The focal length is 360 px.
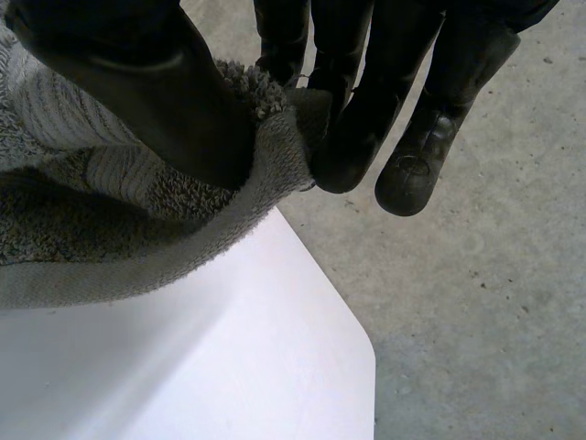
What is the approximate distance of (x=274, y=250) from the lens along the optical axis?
1.697 ft

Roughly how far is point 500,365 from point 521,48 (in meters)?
0.503

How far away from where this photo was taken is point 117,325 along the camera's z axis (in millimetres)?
241

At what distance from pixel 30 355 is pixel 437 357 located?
0.622m

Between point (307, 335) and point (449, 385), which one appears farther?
point (449, 385)

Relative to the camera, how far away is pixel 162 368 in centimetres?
25.0

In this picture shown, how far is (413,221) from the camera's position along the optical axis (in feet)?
1.934

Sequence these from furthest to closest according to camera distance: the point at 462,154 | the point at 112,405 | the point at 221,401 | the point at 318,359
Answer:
the point at 462,154
the point at 318,359
the point at 221,401
the point at 112,405

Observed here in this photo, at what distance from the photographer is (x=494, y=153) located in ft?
1.765

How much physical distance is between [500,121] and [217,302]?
1.560ft

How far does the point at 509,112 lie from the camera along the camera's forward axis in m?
0.520

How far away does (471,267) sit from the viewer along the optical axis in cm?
58.5

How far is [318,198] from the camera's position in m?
0.617

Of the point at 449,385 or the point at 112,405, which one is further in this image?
the point at 449,385

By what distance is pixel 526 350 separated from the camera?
0.595 metres

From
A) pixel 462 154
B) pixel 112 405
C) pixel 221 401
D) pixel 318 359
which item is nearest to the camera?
pixel 112 405

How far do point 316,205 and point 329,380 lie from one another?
0.287 m

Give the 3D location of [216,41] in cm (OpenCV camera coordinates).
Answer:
(-12.1, -29.0, 59.4)

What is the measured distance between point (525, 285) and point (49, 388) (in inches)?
24.92

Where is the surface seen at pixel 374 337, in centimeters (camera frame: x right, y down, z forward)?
(15.5, 21.9, 65.3)

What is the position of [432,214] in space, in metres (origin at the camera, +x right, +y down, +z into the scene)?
(0.230, -0.003, 0.580)

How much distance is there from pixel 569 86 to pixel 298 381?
0.530 m
